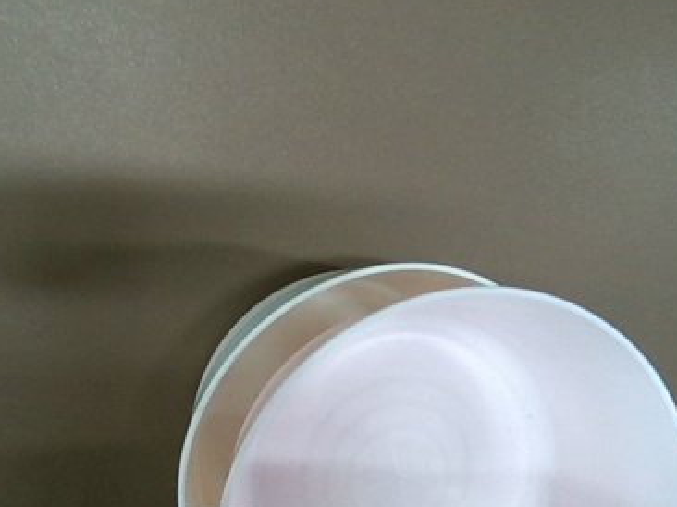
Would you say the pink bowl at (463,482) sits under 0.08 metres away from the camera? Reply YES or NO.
NO
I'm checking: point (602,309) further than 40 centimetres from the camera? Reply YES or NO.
NO
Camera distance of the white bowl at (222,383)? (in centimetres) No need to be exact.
21
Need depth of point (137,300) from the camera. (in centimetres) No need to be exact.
21
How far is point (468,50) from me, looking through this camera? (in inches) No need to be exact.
9
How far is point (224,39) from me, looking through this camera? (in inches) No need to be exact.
8
